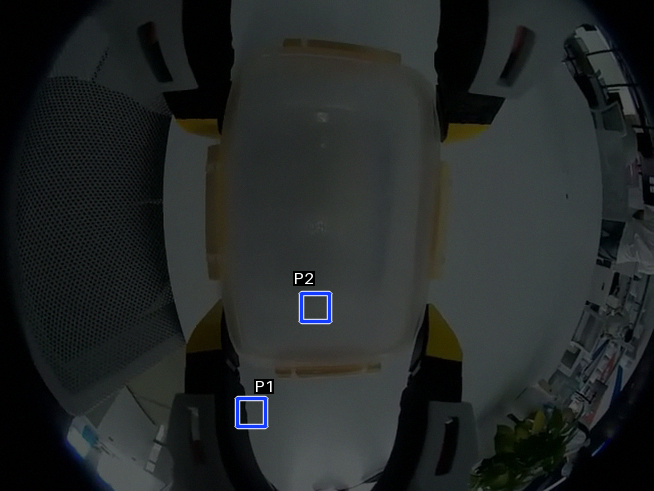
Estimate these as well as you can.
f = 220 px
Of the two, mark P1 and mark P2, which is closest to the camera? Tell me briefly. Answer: That would be mark P2.
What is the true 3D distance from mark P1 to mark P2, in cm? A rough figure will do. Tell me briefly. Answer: Looks like 21 cm.
